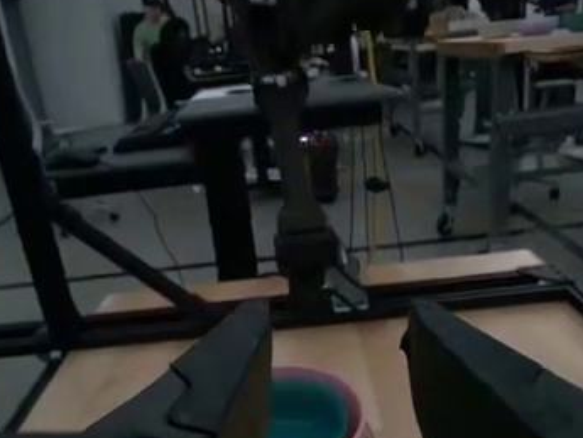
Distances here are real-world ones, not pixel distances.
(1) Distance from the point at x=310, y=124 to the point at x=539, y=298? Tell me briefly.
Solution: Looks like 55.7 centimeters.
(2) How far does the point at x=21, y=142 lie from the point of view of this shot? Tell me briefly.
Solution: Roughly 67.4 centimeters from the viewpoint.
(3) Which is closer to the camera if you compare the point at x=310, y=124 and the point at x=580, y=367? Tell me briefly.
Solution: The point at x=580, y=367 is closer to the camera.
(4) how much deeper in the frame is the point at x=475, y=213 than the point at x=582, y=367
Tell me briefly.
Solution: The point at x=475, y=213 is 285.7 centimeters farther back.
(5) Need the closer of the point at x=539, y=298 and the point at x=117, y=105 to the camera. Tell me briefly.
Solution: The point at x=539, y=298 is closer to the camera.
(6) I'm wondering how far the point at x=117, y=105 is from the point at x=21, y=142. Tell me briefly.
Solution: Approximately 563.7 centimeters.
